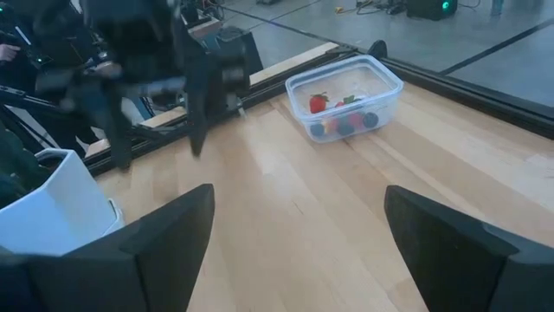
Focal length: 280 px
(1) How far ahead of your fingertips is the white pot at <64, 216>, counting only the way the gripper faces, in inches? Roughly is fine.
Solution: Approximately 8 in
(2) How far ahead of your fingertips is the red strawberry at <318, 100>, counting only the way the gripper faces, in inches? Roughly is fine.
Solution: Approximately 17 in
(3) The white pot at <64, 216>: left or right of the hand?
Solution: Left
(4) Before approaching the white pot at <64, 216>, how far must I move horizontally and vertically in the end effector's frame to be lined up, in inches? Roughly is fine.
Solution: 11 in to the left, 6 in down
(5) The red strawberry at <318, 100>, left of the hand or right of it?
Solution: Right
